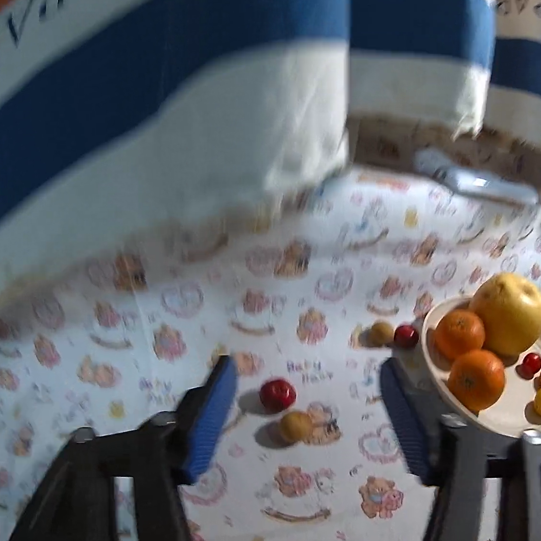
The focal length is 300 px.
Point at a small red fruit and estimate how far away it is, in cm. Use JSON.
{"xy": [276, 395], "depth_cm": 20.5}
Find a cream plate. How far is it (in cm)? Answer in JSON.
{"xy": [512, 414], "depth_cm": 19.8}
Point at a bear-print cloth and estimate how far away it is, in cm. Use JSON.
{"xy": [105, 351], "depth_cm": 21.5}
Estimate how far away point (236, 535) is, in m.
0.127
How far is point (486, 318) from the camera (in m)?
0.248
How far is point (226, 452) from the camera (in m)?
0.177
